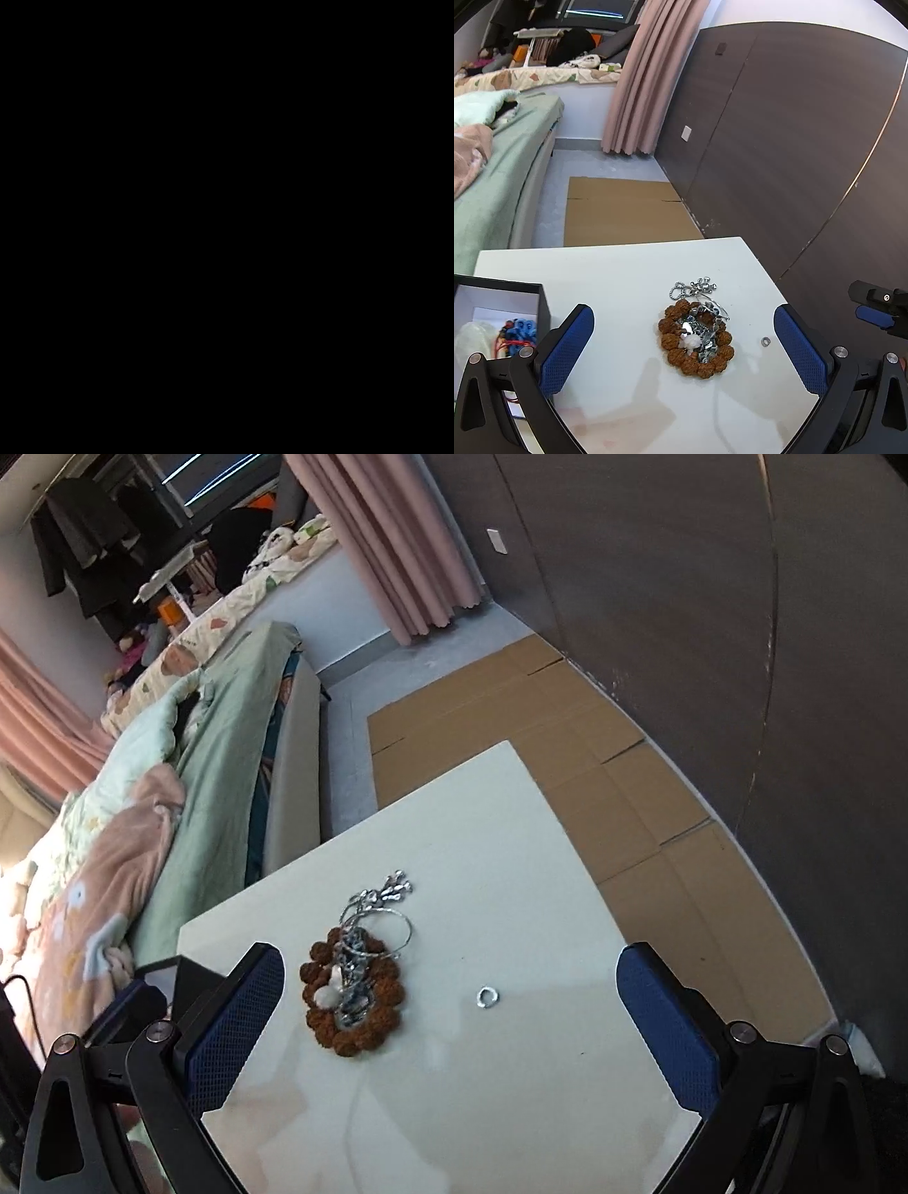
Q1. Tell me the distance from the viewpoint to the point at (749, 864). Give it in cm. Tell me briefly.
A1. 57.9 cm from the camera.

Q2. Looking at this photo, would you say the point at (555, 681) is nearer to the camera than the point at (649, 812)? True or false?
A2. False

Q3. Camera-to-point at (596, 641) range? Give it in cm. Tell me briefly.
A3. Close to 85.0 cm.

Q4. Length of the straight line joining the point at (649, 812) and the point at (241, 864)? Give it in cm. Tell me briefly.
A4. The distance is about 77.0 cm.

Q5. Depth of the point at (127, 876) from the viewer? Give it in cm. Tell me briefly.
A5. 49.3 cm or so.

